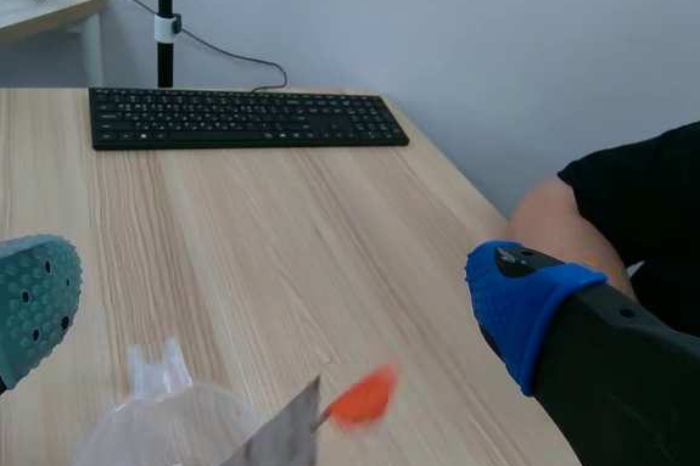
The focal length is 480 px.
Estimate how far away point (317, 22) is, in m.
0.76
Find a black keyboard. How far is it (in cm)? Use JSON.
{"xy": [130, 118], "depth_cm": 56.6}
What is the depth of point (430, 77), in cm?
74.3
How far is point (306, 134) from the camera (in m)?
0.63
